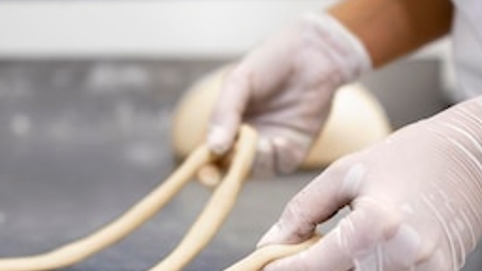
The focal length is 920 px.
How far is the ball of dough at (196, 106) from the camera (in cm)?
128.2
